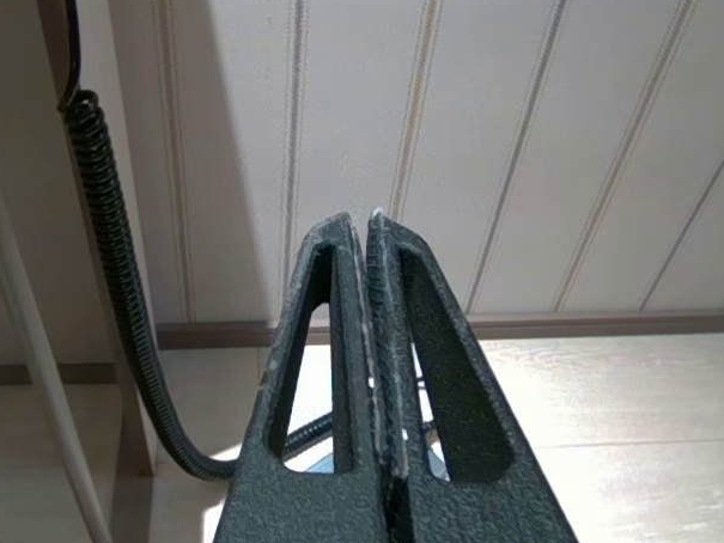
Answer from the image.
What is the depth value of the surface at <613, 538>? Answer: roughly 93.3 cm
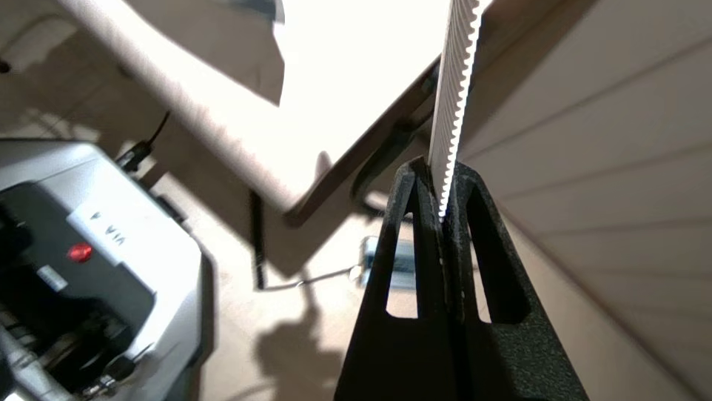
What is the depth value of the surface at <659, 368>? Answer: roughly 115.1 cm
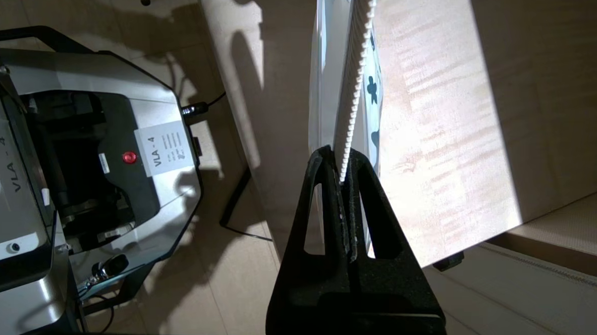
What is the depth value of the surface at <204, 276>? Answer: roughly 96.1 cm
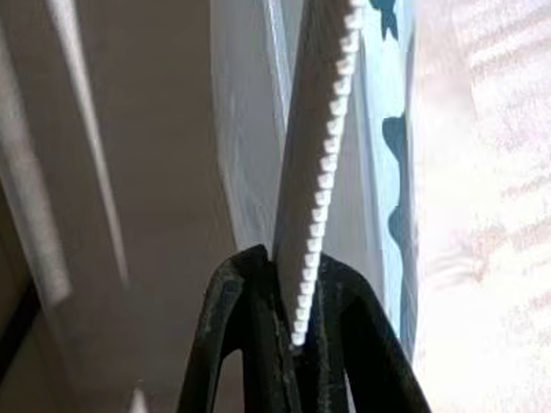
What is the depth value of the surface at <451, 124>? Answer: roughly 27.5 cm
